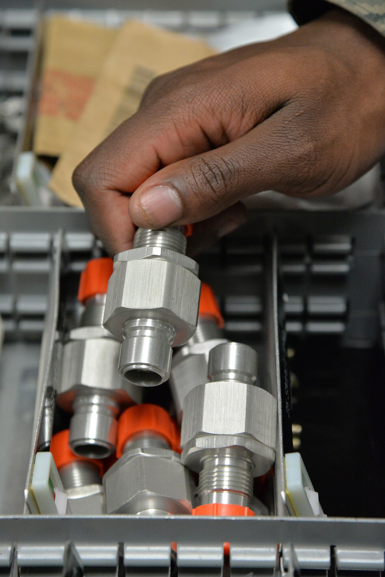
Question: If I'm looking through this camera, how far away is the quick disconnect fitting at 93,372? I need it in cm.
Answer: 34.0 centimeters.

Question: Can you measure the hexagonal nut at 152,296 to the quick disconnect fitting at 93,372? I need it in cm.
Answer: Approximately 4.9 centimeters.

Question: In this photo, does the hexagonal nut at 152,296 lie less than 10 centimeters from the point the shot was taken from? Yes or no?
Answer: no

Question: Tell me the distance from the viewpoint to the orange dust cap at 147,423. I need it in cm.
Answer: It's about 33.7 centimeters away.

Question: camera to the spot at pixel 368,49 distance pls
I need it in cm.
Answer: That's 37.5 centimeters.

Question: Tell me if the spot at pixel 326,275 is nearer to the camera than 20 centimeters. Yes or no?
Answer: no

